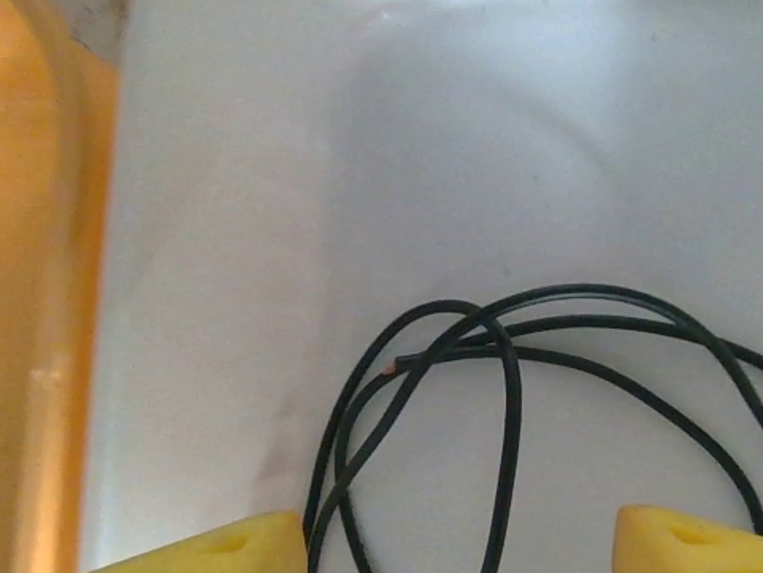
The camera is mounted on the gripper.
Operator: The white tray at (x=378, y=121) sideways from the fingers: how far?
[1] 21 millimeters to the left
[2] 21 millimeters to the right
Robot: [1]
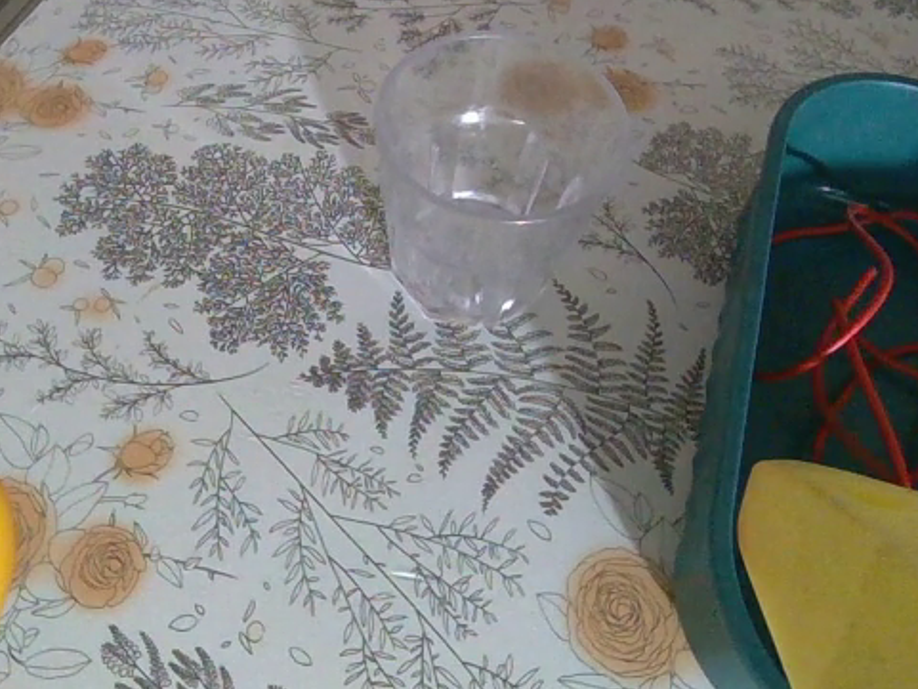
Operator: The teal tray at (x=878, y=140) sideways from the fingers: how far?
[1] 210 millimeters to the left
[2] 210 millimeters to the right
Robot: [2]
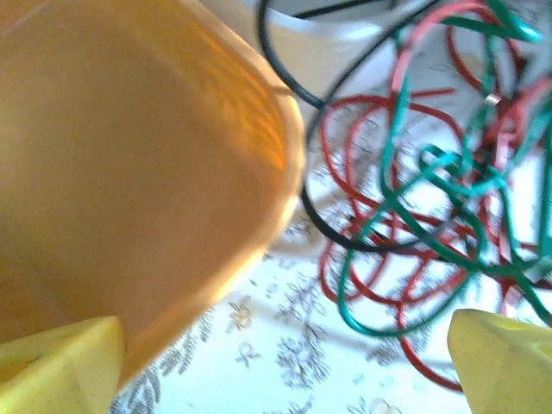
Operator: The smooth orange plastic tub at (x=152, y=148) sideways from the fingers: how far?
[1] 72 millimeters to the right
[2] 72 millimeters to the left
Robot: [2]
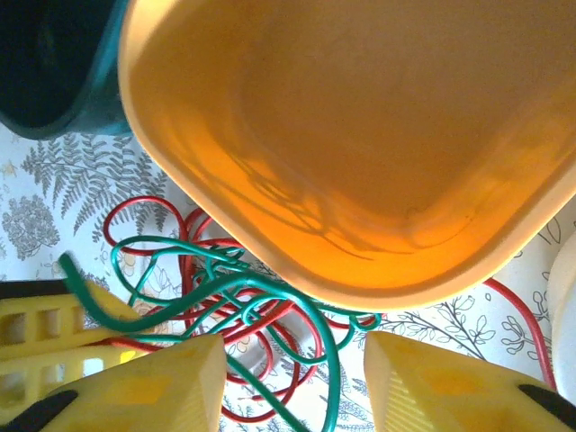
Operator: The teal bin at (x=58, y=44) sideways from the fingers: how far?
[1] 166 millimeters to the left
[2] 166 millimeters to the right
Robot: [1]
